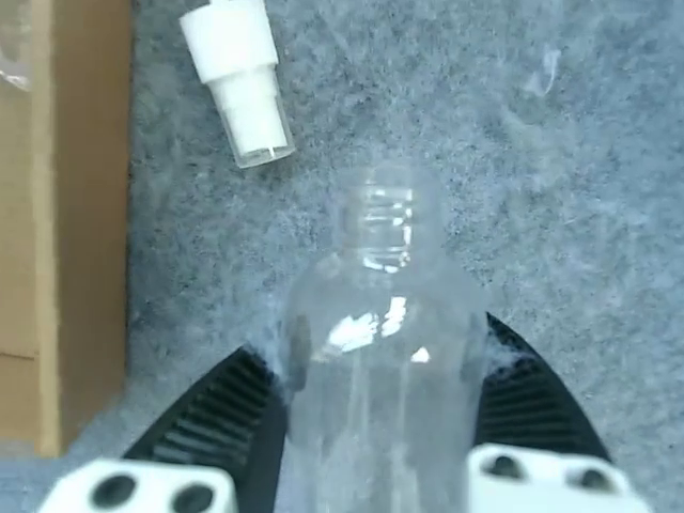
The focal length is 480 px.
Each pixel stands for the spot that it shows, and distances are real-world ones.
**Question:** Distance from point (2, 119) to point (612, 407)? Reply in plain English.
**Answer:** Looks like 0.228 meters.

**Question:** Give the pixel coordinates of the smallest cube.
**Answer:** The camera can't see the smallest cube from here.

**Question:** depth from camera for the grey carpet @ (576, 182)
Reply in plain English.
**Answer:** I'd estimate 0.146 meters.

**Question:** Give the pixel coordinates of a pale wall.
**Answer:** I can't tell, because I don't see any pale wall.

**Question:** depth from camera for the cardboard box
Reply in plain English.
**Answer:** Looks like 0.131 meters.

